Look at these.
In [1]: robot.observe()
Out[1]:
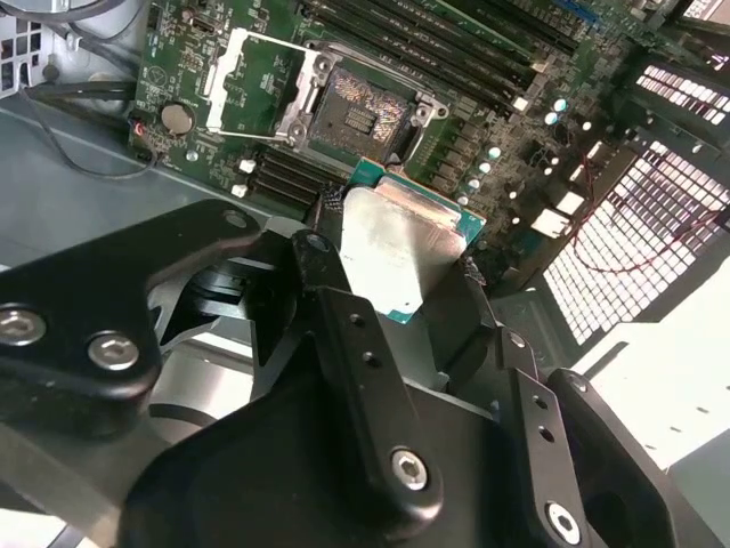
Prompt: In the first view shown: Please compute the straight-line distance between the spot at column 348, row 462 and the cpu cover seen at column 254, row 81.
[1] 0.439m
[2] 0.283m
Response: 2

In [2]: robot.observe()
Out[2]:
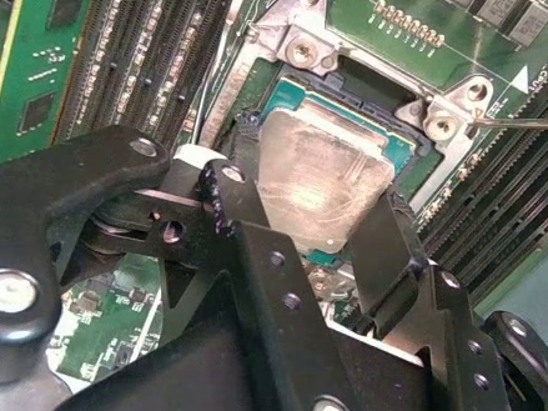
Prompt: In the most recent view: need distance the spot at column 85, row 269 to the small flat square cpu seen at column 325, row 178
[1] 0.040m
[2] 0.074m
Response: 2

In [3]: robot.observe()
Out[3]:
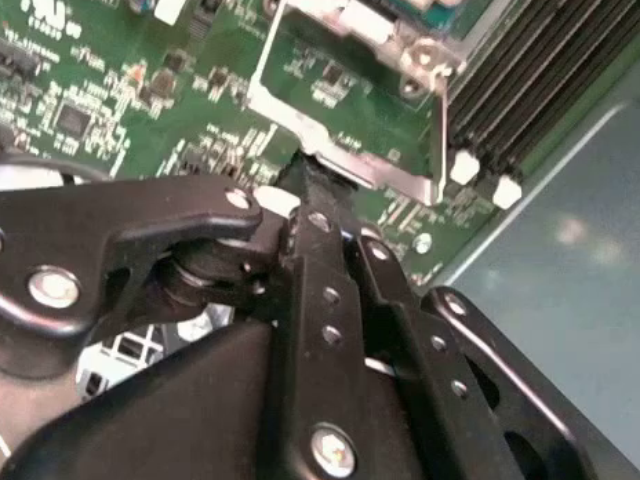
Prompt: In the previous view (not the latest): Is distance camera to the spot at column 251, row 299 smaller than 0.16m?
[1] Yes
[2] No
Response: 1

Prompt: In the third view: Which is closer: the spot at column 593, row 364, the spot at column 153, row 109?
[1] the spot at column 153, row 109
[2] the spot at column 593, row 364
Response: 2

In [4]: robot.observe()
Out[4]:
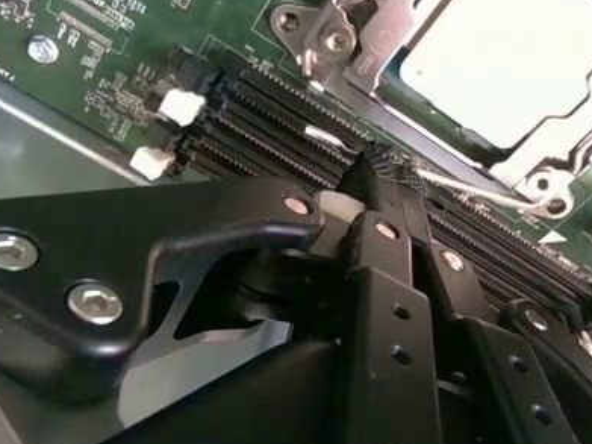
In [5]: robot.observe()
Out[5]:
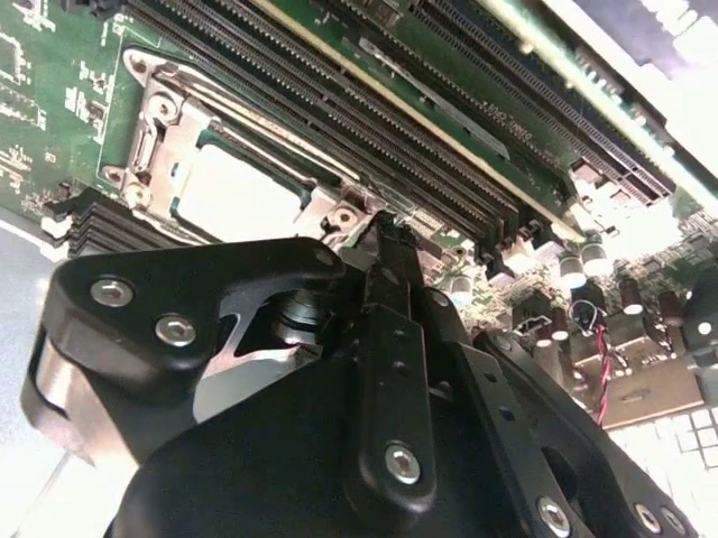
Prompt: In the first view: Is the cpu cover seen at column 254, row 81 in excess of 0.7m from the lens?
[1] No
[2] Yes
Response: 1

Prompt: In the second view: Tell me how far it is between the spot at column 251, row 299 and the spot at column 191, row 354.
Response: 0.013m

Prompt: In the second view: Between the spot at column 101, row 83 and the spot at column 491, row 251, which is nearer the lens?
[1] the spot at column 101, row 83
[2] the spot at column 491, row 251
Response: 1

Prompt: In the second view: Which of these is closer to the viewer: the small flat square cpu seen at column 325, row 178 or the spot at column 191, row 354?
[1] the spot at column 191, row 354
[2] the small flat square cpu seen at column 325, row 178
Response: 1

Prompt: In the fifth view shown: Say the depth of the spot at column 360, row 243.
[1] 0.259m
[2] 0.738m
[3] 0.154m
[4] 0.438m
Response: 3

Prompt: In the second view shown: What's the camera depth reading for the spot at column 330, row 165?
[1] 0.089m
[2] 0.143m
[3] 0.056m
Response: 2

